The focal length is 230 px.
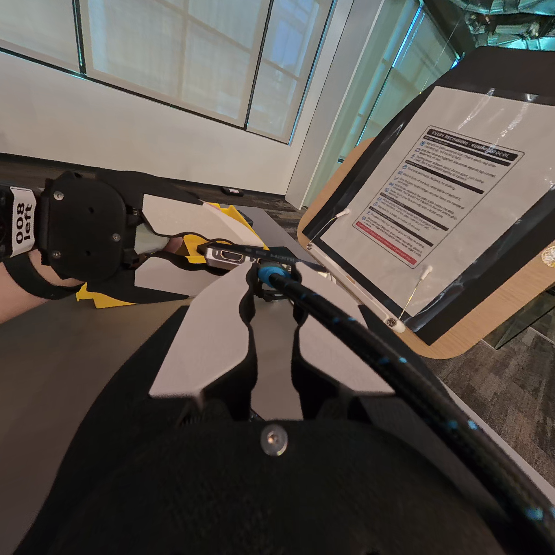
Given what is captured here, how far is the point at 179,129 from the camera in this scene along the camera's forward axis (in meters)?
2.48

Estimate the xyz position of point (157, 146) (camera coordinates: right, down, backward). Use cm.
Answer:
(-127.5, -138.5, -247.2)

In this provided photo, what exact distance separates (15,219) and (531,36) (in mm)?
4831

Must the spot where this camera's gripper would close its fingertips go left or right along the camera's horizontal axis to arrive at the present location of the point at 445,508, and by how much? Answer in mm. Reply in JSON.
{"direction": "right", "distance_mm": 31}

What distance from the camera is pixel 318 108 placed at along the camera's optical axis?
311.3cm

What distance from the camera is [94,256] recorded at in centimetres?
16.5

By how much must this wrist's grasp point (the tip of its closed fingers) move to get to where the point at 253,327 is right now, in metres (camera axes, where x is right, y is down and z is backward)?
(-0.042, 0.096, -0.276)

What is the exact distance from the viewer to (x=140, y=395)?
2.47 inches

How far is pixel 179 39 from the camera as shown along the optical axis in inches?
83.36

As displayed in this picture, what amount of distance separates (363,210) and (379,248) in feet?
0.25

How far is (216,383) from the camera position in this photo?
0.07 m

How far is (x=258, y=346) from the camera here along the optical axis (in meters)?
0.39

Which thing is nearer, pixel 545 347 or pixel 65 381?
pixel 65 381

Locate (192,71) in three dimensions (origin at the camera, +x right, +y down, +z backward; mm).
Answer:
(-839, -2036, -2302)

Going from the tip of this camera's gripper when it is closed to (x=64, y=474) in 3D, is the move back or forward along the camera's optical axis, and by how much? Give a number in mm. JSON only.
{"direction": "back", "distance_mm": 96}

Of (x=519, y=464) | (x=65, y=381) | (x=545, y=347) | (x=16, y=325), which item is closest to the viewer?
(x=65, y=381)

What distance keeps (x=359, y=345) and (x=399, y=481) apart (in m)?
0.03

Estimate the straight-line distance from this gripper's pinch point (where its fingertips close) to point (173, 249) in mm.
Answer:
134

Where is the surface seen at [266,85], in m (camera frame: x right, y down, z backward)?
(-0.134, -2.252, -2.730)

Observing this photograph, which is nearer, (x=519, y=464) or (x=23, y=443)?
(x=23, y=443)

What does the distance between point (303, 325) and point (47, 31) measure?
117.54 inches

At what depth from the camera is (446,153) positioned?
32.9 centimetres

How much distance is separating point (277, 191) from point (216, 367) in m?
3.88

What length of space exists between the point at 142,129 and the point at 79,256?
2.87 meters

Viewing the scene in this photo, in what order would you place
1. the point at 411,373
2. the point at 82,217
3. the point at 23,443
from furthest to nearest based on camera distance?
1. the point at 23,443
2. the point at 82,217
3. the point at 411,373

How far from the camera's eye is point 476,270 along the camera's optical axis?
0.956ft

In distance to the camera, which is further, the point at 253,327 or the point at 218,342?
the point at 253,327
